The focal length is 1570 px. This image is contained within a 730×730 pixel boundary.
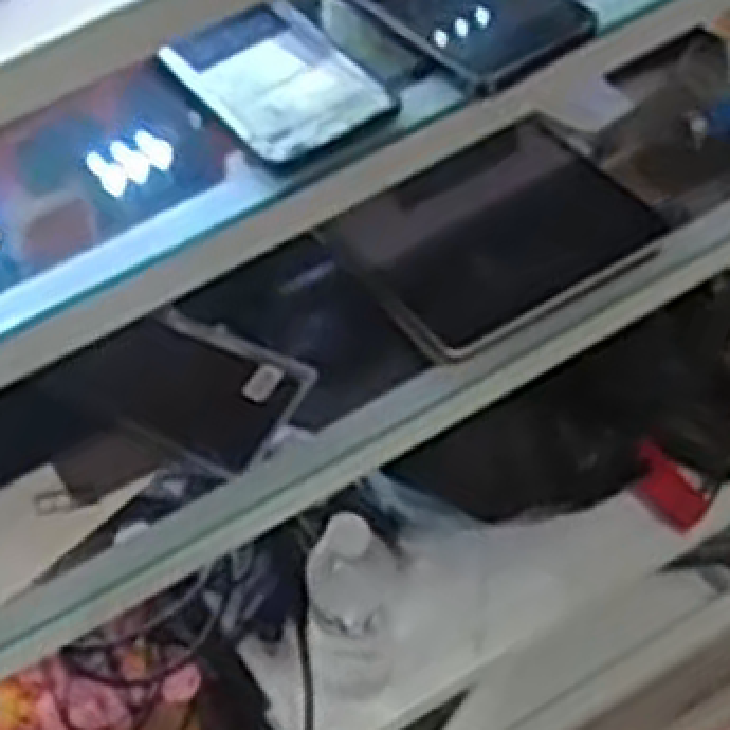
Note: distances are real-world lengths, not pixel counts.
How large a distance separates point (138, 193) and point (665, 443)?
481 mm

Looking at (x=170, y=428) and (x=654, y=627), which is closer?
(x=170, y=428)

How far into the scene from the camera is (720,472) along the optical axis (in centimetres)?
130.0

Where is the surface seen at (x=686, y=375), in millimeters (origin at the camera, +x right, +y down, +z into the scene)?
(243, 9, 1227)

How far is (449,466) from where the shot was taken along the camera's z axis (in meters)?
1.20

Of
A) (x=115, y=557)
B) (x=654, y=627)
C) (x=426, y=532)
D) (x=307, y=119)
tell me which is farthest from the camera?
(x=654, y=627)

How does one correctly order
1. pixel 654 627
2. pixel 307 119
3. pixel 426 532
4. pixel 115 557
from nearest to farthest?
pixel 307 119 → pixel 115 557 → pixel 426 532 → pixel 654 627

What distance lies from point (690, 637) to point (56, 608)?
0.82 m

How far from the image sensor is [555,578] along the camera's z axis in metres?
1.23

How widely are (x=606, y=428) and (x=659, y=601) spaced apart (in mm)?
352

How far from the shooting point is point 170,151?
1.07 meters

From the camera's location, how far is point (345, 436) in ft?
3.24

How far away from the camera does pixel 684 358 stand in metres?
1.22

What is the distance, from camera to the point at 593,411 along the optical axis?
1227mm

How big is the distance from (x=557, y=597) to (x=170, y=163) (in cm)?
45.3

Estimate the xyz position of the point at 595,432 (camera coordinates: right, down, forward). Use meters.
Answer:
(0.177, 0.053, 1.236)

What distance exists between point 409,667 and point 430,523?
11.1cm

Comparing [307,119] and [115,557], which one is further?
[115,557]

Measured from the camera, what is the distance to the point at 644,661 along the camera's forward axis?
4.987 ft

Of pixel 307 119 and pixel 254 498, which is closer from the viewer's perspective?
pixel 307 119

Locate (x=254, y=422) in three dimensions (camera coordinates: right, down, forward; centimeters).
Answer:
(-6.7, 3.5, 95.0)

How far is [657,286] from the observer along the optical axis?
105.3 cm

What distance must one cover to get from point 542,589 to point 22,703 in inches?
16.03
